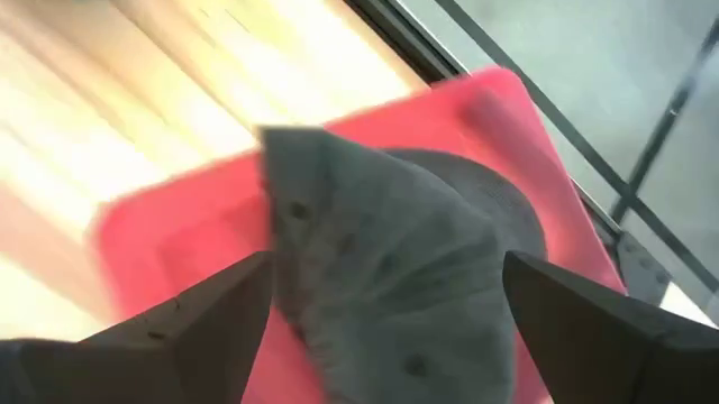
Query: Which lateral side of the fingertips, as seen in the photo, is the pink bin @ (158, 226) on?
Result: left
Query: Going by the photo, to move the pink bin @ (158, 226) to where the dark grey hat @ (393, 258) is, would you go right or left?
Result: right
